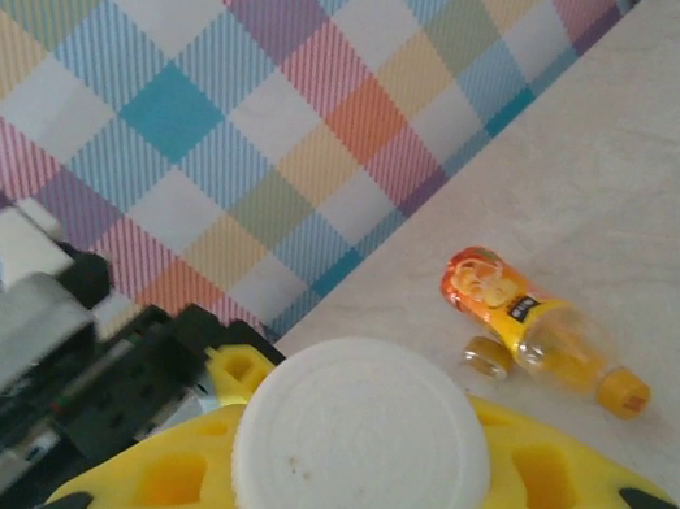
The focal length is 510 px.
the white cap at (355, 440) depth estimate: 6.0 cm
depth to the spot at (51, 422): 18.2 cm
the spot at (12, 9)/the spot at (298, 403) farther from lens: The spot at (12, 9)
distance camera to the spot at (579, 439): 37.5 cm
